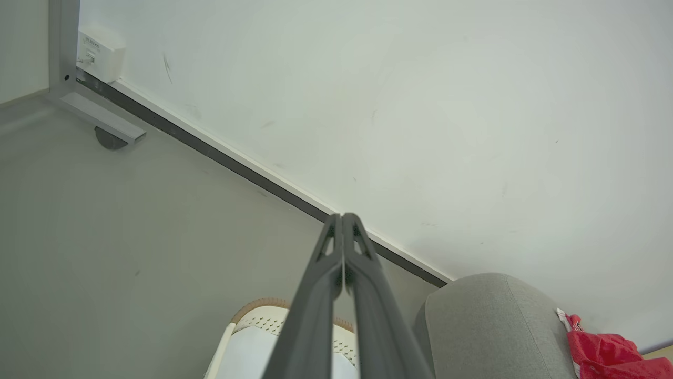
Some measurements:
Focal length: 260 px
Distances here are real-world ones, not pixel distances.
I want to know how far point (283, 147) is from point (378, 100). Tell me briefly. Straight-line distance, point (283, 147) to point (378, 100): 0.277 m.
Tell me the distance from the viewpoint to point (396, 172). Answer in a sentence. Point (396, 172) has a depth from the camera of 0.714 m.
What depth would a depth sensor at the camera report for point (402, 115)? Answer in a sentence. In camera coordinates, point (402, 115) has a depth of 0.619 m.
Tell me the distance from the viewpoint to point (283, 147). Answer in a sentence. In this image, the depth of point (283, 147) is roughly 0.698 m.
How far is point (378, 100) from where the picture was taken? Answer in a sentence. The distance from the camera to point (378, 100) is 0.604 m.
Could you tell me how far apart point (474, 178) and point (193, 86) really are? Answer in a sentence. The distance of point (474, 178) from point (193, 86) is about 0.770 m.
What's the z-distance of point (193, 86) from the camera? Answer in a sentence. Relative to the camera, point (193, 86) sits at a depth of 0.620 m.
